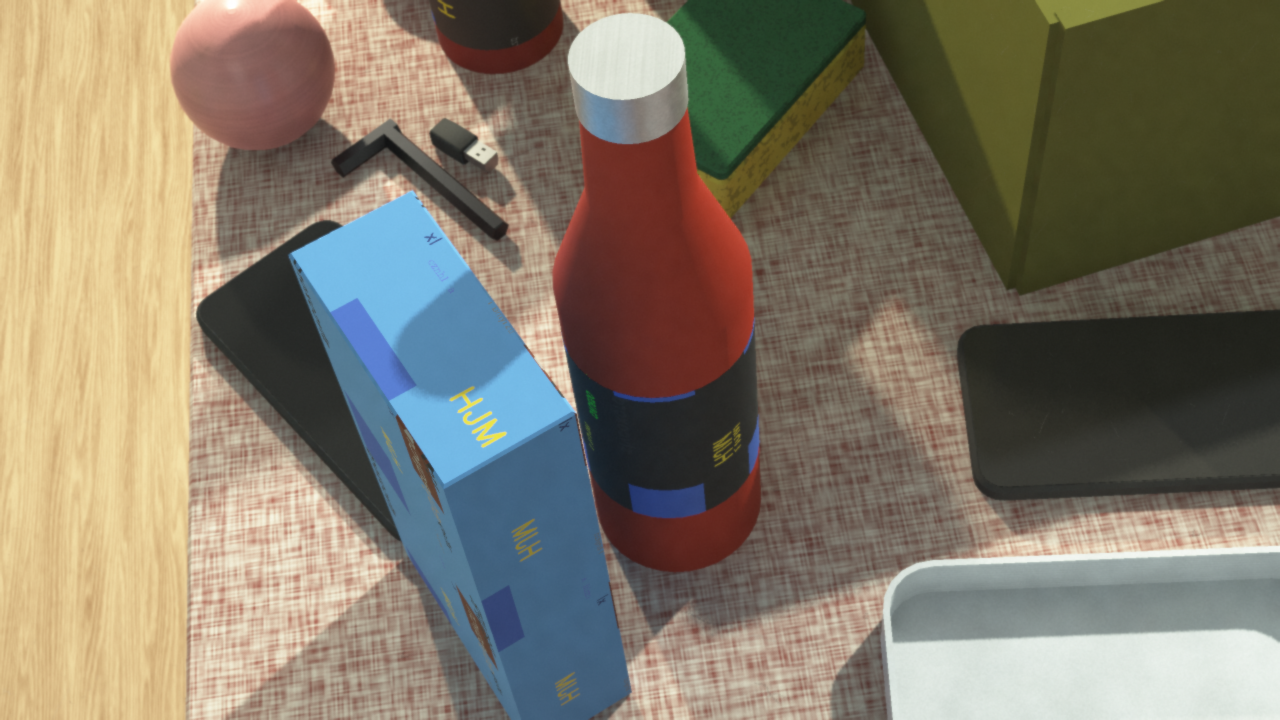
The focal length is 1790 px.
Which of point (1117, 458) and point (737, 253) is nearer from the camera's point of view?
point (737, 253)

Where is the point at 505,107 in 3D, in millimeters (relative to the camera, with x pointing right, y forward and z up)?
(-57, 760, 107)

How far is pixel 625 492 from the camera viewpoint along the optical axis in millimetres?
592

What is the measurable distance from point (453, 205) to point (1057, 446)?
0.259 metres

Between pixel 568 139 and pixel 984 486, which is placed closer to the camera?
pixel 984 486

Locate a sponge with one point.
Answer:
(761, 81)

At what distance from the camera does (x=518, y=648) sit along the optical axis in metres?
0.536

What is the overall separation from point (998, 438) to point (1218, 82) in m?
0.145

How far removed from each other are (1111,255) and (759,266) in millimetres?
135

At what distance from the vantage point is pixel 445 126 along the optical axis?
0.743 m

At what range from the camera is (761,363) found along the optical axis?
678 millimetres

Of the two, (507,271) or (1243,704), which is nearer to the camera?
(1243,704)

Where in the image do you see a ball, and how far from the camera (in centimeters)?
(252, 71), 70.6 centimeters

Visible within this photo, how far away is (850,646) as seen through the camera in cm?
61.1

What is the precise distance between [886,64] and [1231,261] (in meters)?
0.165

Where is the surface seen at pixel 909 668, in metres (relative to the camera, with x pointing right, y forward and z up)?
(0.091, 0.602, -0.104)

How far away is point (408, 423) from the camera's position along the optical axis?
0.460 metres

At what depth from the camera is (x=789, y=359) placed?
2.225ft

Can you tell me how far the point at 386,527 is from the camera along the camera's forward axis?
25.40 inches
